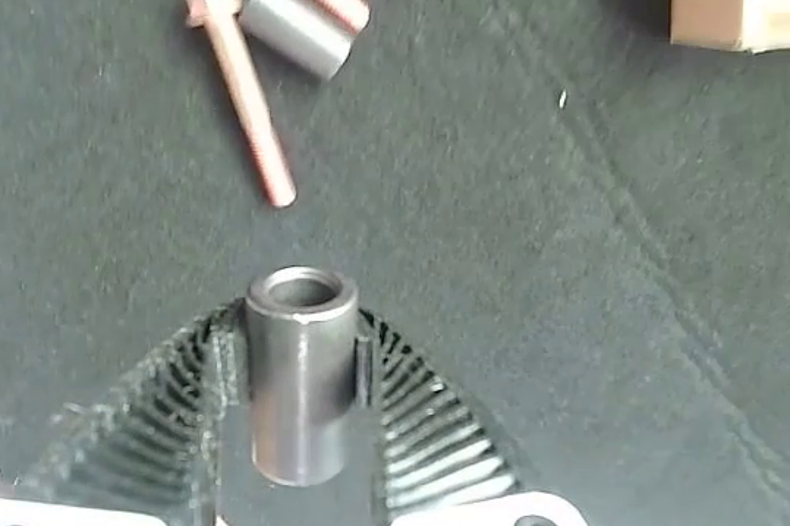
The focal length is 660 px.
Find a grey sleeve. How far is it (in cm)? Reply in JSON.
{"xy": [301, 383], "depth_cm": 11.9}
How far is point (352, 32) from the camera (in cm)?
21.7
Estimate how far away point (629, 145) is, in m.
0.241
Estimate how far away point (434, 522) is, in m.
0.078
